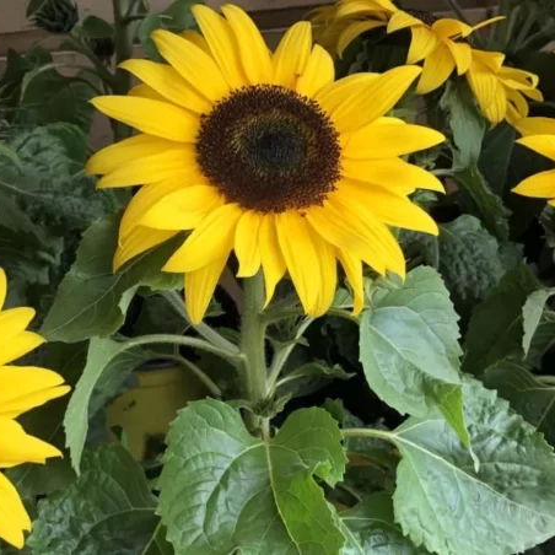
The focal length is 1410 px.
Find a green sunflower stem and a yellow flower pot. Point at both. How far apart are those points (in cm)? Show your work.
Green sunflower stem: at (254, 350), depth: about 61.2 cm
Yellow flower pot: at (152, 407), depth: about 72.1 cm
Difference across the image: about 6.2 cm
Depth difference = 72.1 - 61.2 = 10.9 cm
Distance = sqrt(difference across the image^2 + depth difference^2) = sqrt(6.2^2 + 10.9^2) = 12.5 cm
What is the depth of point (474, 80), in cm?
66.1
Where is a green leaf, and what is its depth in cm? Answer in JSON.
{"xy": [415, 349], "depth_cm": 59.2}
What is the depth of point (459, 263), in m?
0.70
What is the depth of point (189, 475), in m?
0.57
